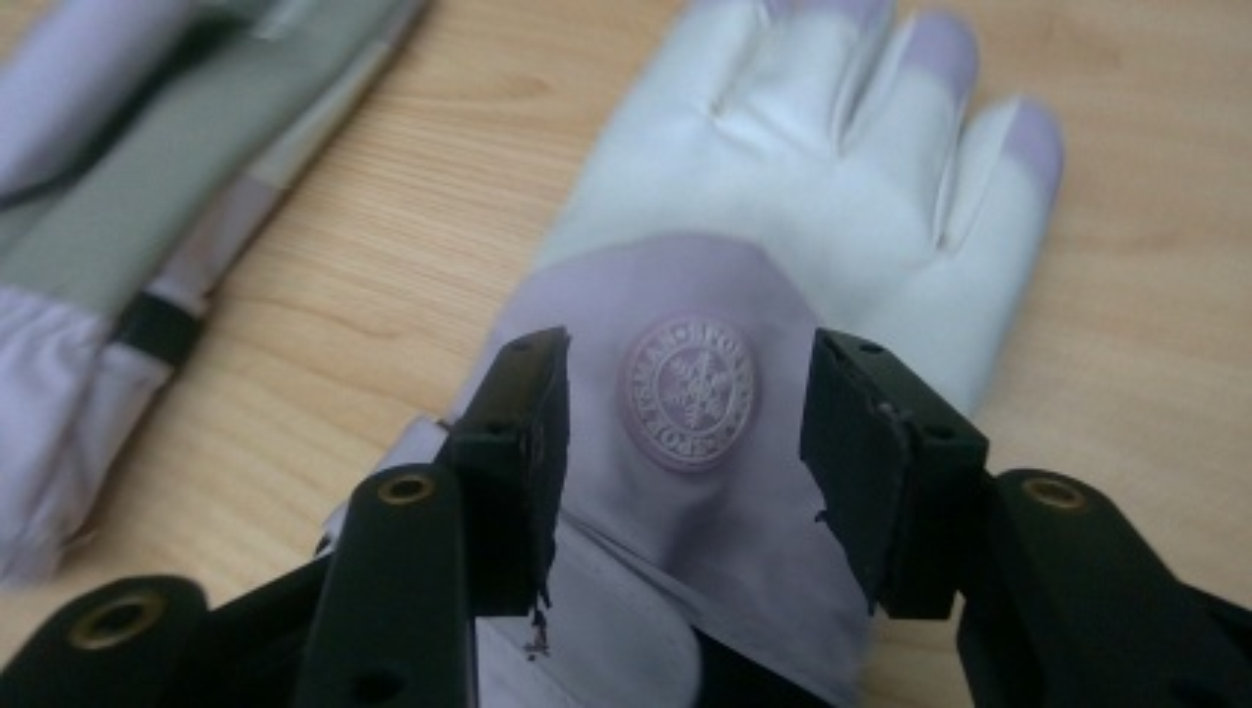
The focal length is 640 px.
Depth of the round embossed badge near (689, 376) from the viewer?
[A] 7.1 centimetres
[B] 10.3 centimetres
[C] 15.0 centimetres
[C]
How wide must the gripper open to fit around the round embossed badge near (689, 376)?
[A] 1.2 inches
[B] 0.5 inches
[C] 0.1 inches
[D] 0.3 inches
[A]
